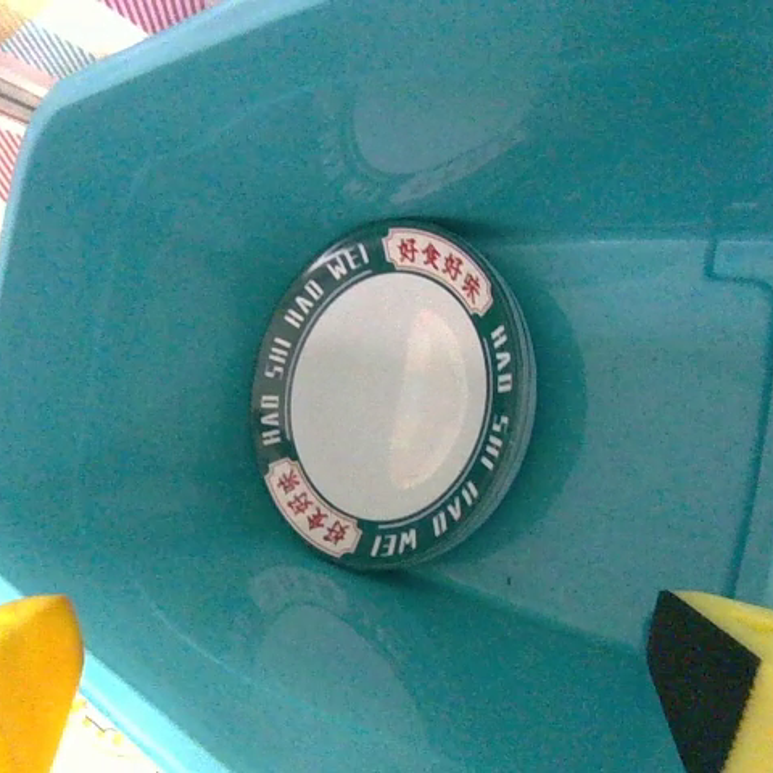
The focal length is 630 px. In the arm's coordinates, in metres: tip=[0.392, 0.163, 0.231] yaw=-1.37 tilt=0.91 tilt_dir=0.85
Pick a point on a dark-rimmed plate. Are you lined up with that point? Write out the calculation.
Dark-rimmed plate: pixel (393, 416)
Spot straight below the gripper: (686, 561)
Error right in the image ≈ -0.131 m
Error up in the image ≈ 0.074 m
Image right, in the arm's axes = (cos(yaw), sin(yaw)) = (cos(-1.37), sin(-1.37)) = (0.199, -0.980)
Image up, in the arm's axes = (-sin(yaw), cos(yaw)) = (0.980, 0.199)
Move = error right · image right + error up · image up = -0.131 · (0.199, -0.980) + 0.074 · (0.980, 0.199) = (0.046, 0.143) m
New position = tip + move = (0.392, 0.163) + (0.046, 0.143) = (0.438, 0.306) m
Distance to move = √(0.046² + 0.143²) = 0.150 m
Lined up (within 0.02 m)? 0.150 ≥ 0.02, so no
